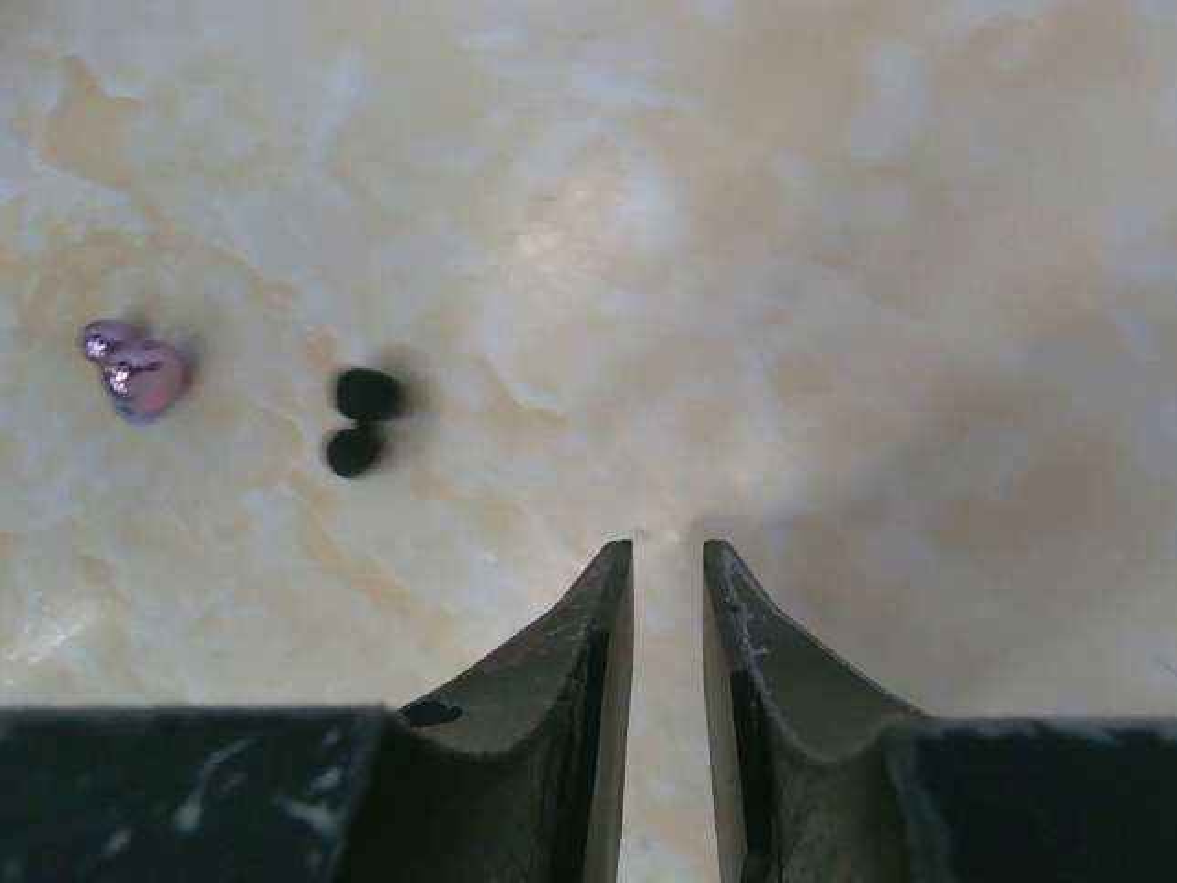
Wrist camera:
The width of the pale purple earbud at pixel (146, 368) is 2.0 centimeters.
